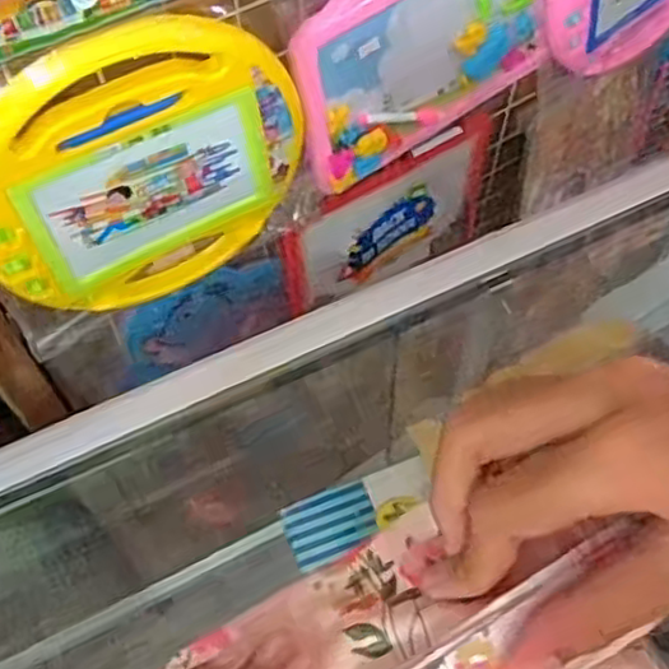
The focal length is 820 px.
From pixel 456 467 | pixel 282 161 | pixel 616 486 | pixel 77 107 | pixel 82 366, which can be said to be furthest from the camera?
pixel 82 366

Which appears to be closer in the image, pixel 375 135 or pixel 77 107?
pixel 77 107

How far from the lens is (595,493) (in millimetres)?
203

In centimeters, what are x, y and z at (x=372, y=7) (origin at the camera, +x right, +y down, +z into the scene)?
(3.2, -27.5, 68.1)

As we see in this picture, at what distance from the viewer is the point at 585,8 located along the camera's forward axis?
80.5 centimetres

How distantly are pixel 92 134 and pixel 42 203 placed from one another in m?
0.068

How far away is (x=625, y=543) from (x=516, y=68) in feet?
2.390

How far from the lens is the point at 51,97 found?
0.569 metres

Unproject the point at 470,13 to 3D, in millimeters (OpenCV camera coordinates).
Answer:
(128, -301, 759)

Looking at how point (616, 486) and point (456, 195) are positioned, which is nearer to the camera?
point (616, 486)

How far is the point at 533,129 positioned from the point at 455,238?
0.171m

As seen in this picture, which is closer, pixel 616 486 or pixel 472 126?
pixel 616 486

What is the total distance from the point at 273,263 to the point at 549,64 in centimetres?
36.6

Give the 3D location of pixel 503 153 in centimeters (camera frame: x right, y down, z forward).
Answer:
(20.4, -21.8, 98.2)

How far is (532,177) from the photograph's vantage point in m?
1.037

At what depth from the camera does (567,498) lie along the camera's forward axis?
20.8cm

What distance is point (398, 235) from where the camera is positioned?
38.68 inches

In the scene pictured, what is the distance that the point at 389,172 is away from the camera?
2.854 feet

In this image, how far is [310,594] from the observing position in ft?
0.843

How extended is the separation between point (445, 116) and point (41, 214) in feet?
1.396

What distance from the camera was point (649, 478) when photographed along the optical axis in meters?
0.197

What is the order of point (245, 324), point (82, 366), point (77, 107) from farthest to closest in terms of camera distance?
point (245, 324), point (82, 366), point (77, 107)

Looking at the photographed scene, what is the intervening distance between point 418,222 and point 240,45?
0.421 metres
